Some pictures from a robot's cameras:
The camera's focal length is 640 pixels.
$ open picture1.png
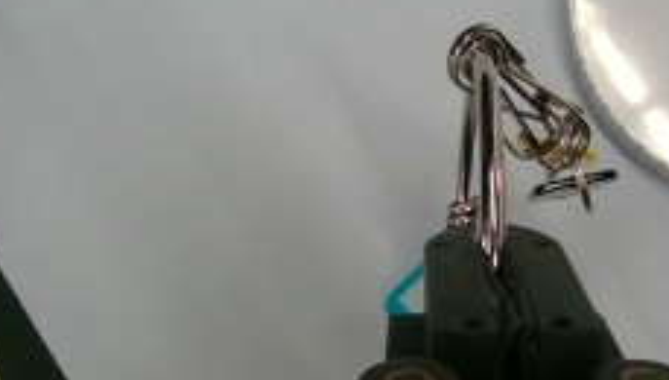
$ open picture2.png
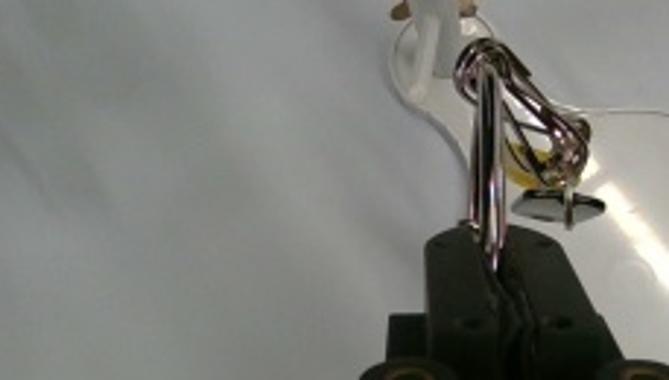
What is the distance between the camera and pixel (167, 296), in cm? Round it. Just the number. 36
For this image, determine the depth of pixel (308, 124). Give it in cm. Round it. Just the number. 35
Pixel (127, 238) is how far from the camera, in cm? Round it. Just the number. 37
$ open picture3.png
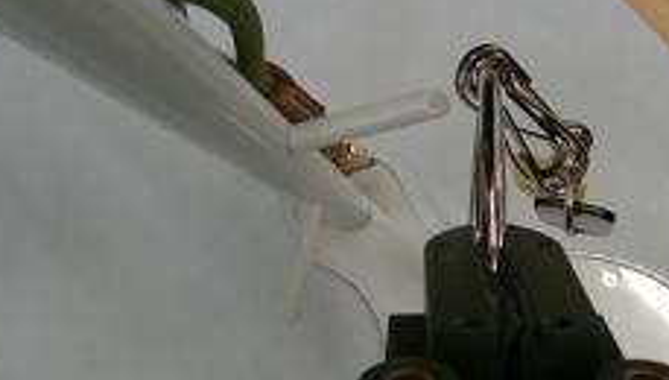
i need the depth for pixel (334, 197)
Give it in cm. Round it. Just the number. 24
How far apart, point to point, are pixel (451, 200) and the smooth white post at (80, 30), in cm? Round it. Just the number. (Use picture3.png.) 22
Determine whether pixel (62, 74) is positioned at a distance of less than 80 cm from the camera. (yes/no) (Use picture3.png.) Yes
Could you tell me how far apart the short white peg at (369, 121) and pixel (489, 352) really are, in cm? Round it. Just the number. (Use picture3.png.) 9
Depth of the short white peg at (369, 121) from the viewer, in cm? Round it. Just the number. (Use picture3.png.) 15
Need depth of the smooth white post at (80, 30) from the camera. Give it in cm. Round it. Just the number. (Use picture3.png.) 10
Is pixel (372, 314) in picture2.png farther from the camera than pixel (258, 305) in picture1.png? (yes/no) Yes
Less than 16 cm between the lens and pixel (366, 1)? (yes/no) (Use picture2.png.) No
